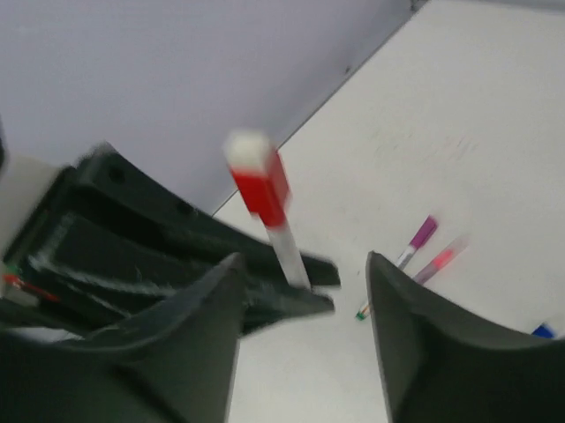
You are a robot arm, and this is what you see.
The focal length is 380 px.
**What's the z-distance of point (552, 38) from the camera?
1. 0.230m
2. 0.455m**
2.

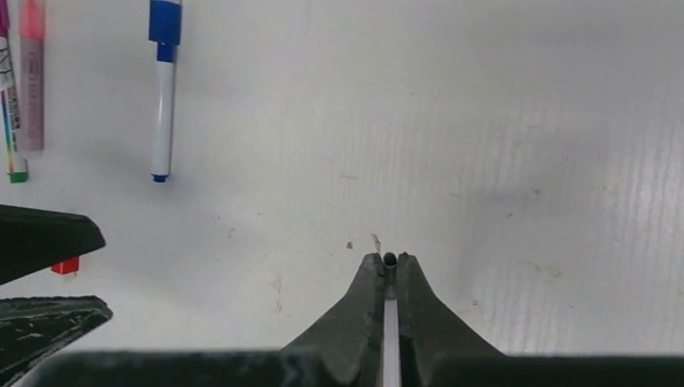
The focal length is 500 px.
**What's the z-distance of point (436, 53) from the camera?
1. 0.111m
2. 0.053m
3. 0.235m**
3.

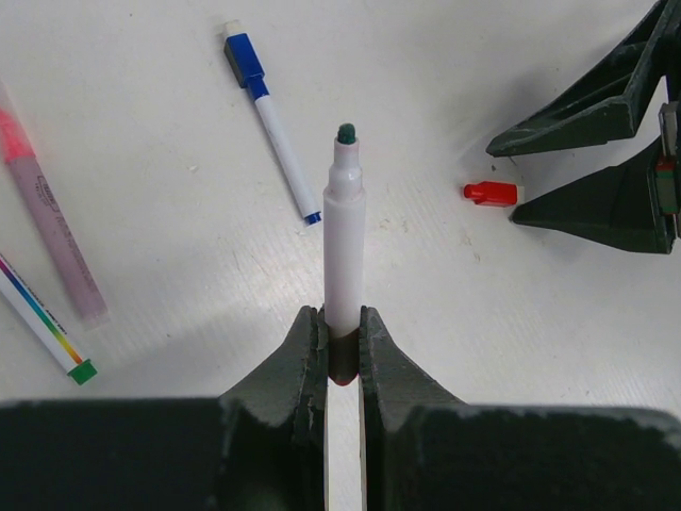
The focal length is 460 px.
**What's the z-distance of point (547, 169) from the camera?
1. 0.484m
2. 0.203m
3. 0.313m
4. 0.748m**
3.

